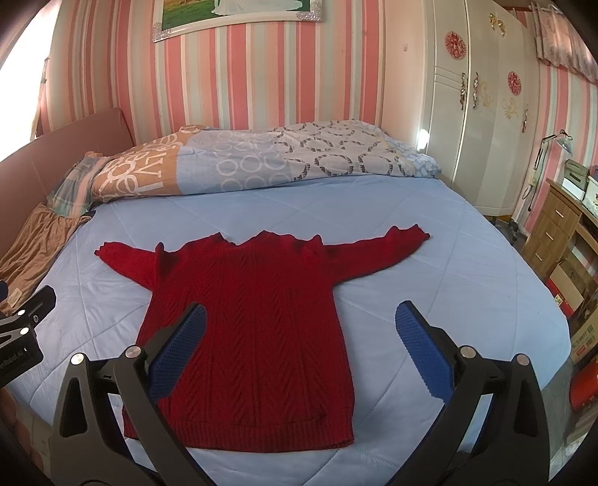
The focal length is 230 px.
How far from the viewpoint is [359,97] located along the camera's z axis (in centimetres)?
154.7

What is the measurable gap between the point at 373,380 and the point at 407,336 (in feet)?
0.979

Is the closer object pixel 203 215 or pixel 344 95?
pixel 203 215

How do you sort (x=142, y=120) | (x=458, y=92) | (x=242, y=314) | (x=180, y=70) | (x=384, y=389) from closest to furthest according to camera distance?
1. (x=384, y=389)
2. (x=242, y=314)
3. (x=458, y=92)
4. (x=180, y=70)
5. (x=142, y=120)

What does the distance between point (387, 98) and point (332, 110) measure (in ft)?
1.517

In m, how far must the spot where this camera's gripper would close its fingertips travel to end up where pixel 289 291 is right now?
0.352

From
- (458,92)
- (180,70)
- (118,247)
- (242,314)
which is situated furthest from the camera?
(180,70)

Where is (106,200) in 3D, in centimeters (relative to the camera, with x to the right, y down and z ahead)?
(-100.5, -20.2, 87.5)

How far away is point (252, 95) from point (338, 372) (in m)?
1.784

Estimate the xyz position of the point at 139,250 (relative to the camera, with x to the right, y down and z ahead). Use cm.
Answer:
(-49.5, 3.5, 59.3)

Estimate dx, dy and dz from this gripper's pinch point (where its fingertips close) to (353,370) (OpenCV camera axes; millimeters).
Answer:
(90, 186, 208)

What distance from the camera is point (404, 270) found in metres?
0.527

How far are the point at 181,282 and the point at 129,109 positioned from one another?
186.3 cm

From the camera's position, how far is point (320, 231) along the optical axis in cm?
67.3

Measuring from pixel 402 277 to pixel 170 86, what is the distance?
1.969 meters

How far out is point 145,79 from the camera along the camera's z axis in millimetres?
1207

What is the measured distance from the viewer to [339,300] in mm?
466

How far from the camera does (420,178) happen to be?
1.016 metres

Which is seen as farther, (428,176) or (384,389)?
(428,176)

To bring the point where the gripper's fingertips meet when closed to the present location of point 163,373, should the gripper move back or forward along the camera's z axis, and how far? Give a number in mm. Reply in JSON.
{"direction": "back", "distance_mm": 65}

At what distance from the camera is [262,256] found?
55.7cm

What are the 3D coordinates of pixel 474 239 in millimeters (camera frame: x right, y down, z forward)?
(587, 0, 615)

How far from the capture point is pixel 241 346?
0.364 m

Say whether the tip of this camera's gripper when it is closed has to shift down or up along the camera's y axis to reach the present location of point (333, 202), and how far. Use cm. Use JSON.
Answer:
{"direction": "up", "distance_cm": 16.9}

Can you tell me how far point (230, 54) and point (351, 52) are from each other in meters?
0.920

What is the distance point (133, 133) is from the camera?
1.454m
